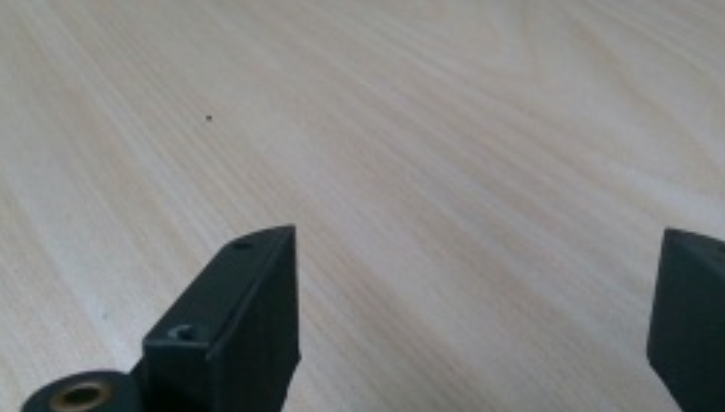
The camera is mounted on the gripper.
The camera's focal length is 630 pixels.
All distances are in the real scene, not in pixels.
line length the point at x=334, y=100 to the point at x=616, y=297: 9.3 centimetres
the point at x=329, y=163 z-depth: 16.8 centimetres
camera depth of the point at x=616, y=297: 13.5 centimetres
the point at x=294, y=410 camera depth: 13.4 centimetres
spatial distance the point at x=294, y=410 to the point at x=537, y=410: 5.1 centimetres
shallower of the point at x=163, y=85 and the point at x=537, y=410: the point at x=537, y=410
